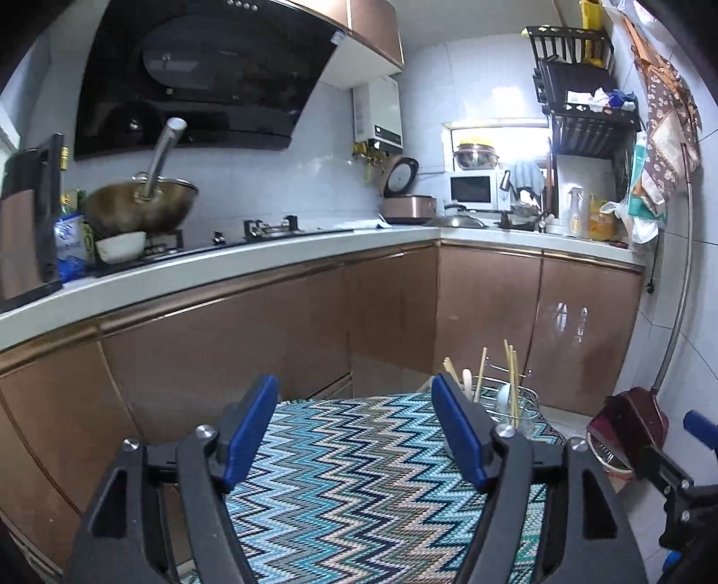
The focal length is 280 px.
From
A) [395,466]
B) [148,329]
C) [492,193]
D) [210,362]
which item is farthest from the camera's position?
[492,193]

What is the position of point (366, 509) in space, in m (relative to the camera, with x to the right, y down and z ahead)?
(0.016, 0.296, 0.314)

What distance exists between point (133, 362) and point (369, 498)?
422mm

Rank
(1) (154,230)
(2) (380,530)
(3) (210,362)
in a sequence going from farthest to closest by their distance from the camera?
(1) (154,230), (3) (210,362), (2) (380,530)

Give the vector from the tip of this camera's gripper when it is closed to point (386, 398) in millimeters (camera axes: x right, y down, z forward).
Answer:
(67, 171, 437)

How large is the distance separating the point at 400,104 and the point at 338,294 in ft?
5.29

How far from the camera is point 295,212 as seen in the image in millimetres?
1203

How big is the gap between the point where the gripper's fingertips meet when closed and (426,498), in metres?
0.34

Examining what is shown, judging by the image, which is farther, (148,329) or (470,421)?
(148,329)

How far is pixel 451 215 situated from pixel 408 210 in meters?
0.35

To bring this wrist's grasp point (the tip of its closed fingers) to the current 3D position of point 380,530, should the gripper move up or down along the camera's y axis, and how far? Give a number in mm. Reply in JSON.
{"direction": "down", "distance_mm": 272}

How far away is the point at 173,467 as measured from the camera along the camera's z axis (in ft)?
0.20

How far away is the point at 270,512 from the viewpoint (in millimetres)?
304

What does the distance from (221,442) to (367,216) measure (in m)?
1.62

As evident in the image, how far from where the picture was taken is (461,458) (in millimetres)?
78

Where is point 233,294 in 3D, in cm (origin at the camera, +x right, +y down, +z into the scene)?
(-22.1, -1.6, 46.6)

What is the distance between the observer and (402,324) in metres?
0.97

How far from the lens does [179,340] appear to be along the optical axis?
392 millimetres

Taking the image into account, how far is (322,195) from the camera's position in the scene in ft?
4.29

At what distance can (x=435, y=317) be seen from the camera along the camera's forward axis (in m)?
1.20

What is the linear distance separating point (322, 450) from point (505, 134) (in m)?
1.81

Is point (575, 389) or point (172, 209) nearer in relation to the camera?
point (172, 209)

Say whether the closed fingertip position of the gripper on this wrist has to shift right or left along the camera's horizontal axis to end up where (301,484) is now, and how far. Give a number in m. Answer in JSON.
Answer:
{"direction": "left", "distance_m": 0.084}

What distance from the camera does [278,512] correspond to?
1.003 feet

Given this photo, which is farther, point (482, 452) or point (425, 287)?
point (425, 287)

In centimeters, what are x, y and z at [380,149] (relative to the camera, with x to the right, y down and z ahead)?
(14.6, -89.2, 143.1)

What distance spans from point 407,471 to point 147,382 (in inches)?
17.85
